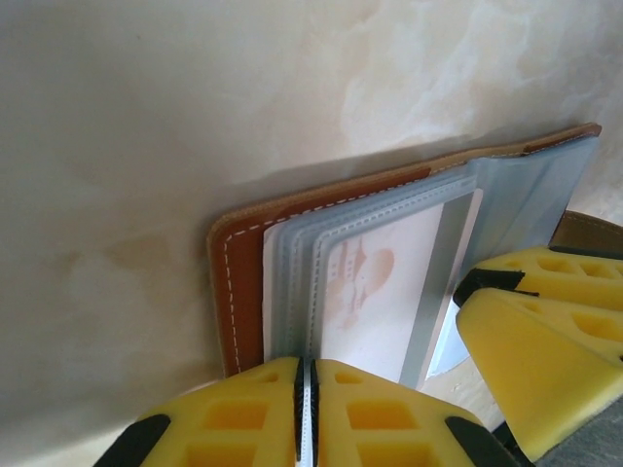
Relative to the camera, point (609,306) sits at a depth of 112 mm.
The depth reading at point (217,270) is 72 mm.
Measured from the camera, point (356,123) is 80 mm away.
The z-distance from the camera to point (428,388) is 192 mm.
